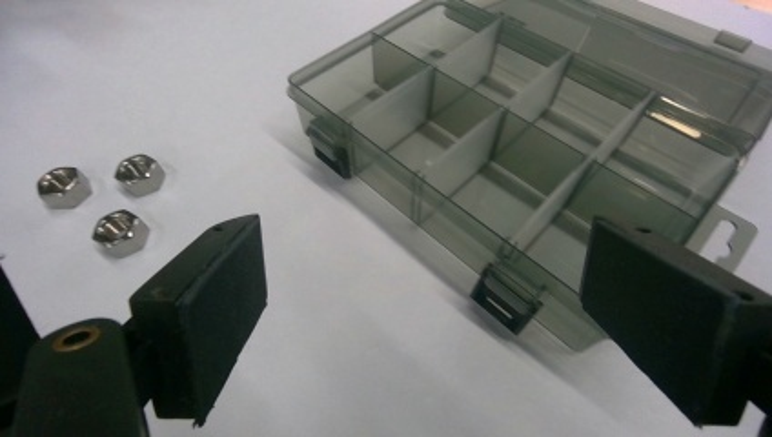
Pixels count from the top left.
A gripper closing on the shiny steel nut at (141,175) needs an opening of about 1 inch.
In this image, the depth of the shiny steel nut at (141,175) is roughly 9 inches.
